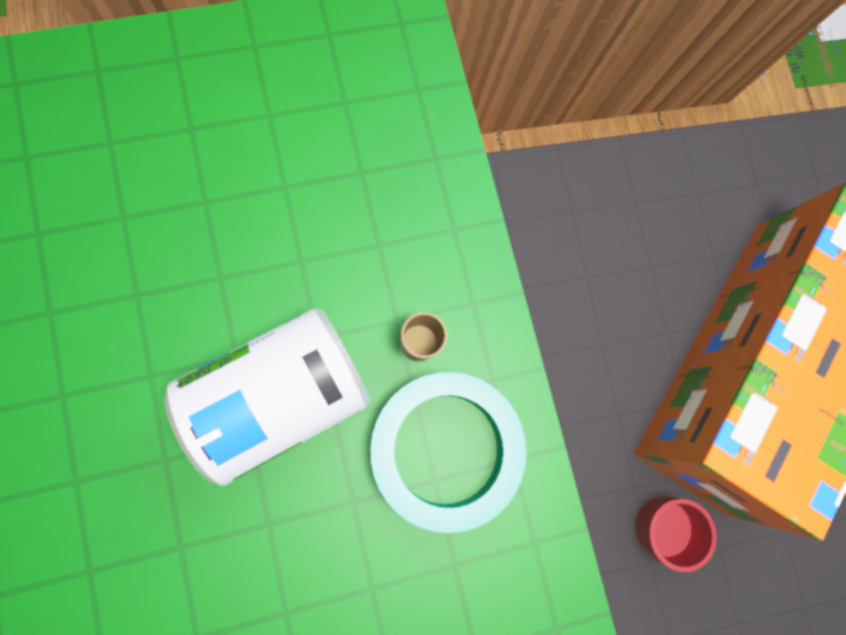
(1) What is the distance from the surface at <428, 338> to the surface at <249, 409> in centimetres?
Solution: 14
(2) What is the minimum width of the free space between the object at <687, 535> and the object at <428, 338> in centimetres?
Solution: 19
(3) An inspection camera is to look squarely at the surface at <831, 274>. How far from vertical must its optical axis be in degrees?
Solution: 0
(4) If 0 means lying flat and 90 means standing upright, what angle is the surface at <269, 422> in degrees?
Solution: 29
